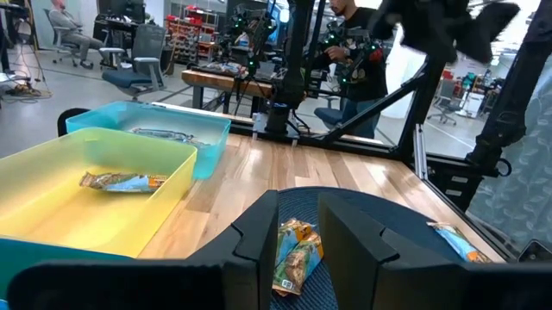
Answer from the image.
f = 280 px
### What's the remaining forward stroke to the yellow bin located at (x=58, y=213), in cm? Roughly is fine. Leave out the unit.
22

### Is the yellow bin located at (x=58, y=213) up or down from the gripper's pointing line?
down

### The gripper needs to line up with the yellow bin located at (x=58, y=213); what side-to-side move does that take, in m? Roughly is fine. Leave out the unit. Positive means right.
-0.30

